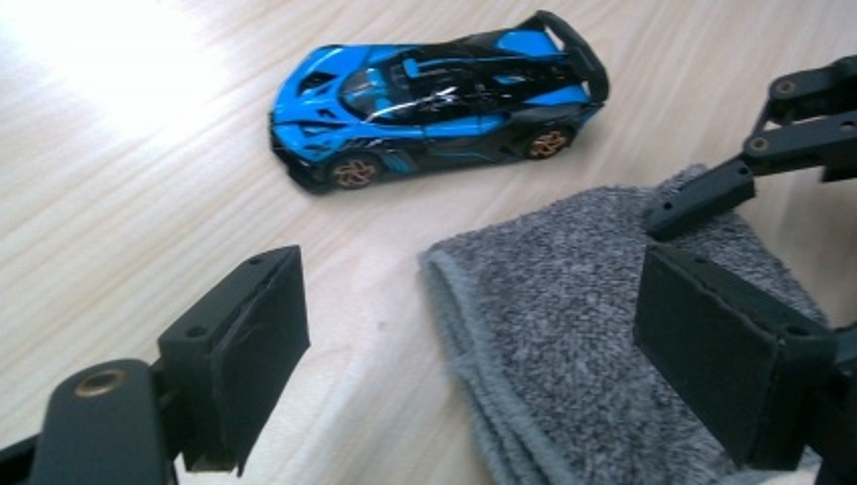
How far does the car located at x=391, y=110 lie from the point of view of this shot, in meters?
From the viewpoint of this photo, the car located at x=391, y=110 is 0.186 m away.

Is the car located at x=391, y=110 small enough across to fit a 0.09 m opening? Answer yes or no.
yes

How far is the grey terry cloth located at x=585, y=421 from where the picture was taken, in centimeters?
From the viewpoint of this photo, the grey terry cloth located at x=585, y=421 is 13.8 cm away.

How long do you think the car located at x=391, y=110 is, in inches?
The span of the car located at x=391, y=110 along its longest direction is 6.0 in.

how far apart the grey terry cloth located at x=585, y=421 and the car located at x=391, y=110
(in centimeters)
distance from the grey terry cloth located at x=585, y=421 to the car located at x=391, y=110 is roughly 13.9 cm

